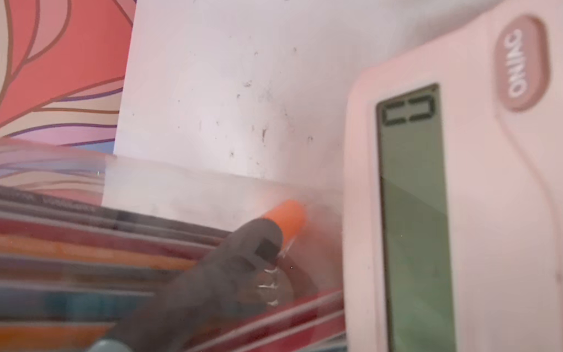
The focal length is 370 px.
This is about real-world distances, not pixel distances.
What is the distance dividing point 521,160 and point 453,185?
15mm

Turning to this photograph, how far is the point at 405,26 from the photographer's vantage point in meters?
0.137

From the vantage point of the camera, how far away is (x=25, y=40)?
1.491ft

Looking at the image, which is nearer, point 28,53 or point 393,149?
point 393,149

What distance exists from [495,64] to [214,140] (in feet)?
0.653

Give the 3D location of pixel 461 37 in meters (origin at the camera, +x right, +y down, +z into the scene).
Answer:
(0.043, -0.030, 0.088)

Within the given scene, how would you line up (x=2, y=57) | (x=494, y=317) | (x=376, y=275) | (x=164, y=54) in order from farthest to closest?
(x=2, y=57) > (x=164, y=54) > (x=376, y=275) > (x=494, y=317)

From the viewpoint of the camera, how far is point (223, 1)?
10.50 inches

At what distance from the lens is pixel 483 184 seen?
0.076 m

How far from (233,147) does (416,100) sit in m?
0.155

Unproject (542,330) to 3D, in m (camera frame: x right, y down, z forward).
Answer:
(0.048, 0.026, 0.060)

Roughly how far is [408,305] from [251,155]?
14.7 cm

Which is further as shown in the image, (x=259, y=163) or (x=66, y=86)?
(x=66, y=86)

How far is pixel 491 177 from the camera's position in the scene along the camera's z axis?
0.245 ft

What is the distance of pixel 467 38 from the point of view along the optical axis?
0.086m

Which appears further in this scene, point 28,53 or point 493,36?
point 28,53

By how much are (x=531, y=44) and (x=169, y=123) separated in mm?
294

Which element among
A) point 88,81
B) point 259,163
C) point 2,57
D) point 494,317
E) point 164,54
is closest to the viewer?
point 494,317

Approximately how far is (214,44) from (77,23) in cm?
27.5

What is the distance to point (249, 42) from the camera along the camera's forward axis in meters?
0.232

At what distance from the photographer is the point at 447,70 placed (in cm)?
8.8

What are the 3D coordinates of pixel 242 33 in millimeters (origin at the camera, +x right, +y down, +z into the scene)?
(-21, -77, 241)

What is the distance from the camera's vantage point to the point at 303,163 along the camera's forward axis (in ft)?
0.585
